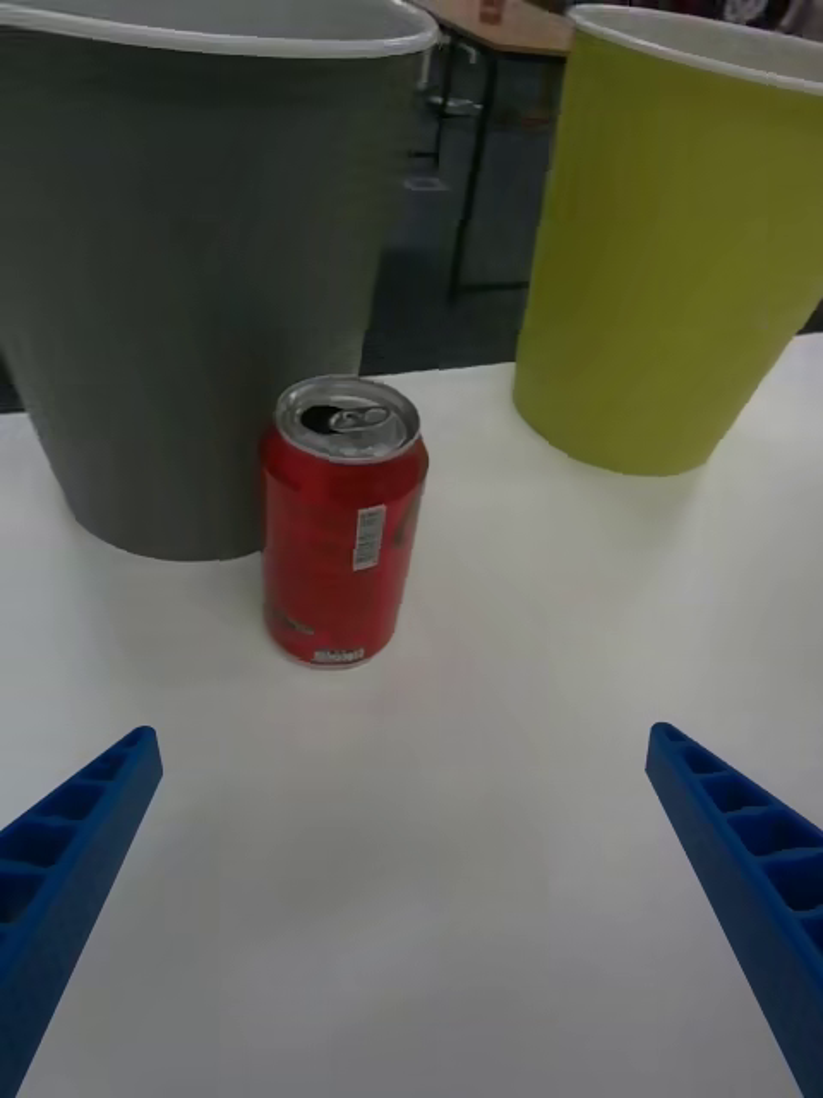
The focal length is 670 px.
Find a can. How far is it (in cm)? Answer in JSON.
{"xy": [342, 482], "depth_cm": 23.5}
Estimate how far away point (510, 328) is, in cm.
218.4
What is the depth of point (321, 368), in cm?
30.3
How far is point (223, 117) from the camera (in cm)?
19.8
